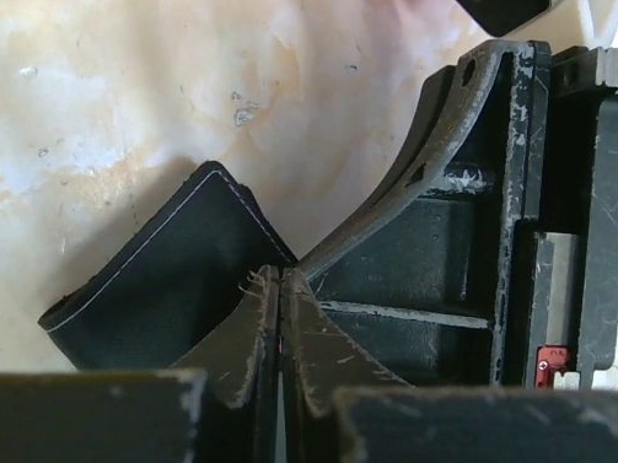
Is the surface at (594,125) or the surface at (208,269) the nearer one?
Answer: surface at (594,125)
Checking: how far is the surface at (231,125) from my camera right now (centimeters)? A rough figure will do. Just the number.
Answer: 18
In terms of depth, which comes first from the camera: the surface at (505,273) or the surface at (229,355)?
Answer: surface at (229,355)
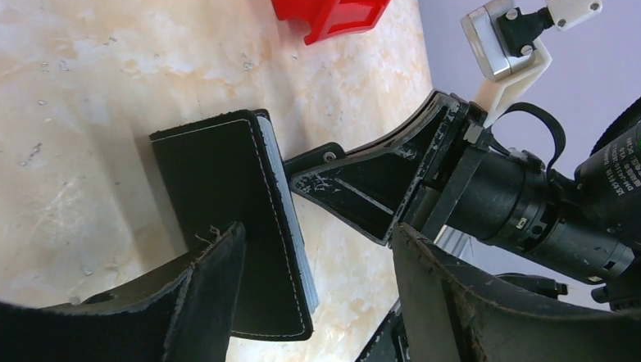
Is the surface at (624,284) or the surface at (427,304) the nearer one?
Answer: surface at (427,304)
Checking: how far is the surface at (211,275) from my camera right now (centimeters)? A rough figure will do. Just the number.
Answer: 10
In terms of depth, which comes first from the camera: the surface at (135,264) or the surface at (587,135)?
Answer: surface at (135,264)
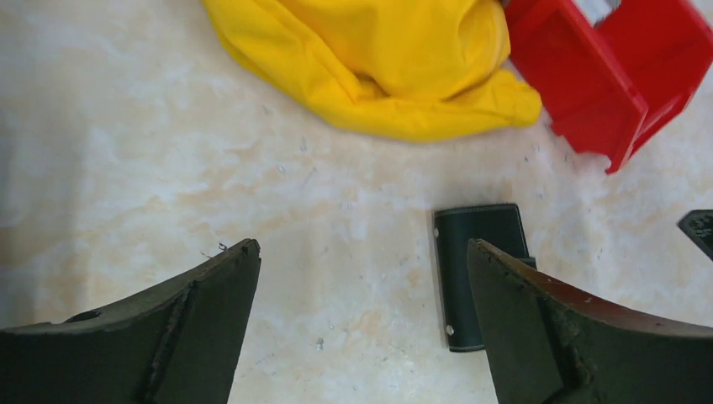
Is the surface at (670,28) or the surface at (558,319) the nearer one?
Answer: surface at (558,319)
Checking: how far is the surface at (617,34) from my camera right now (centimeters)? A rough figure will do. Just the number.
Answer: 34
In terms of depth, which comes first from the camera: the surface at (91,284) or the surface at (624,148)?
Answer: surface at (91,284)
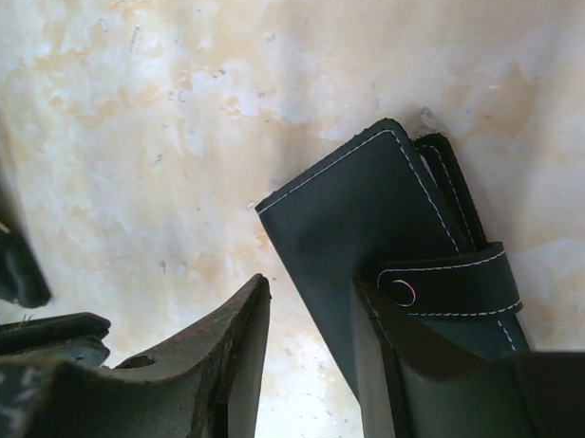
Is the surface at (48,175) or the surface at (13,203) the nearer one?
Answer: surface at (48,175)
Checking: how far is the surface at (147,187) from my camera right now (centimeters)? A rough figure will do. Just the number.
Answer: 23
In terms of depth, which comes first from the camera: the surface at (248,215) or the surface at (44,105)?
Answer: surface at (248,215)
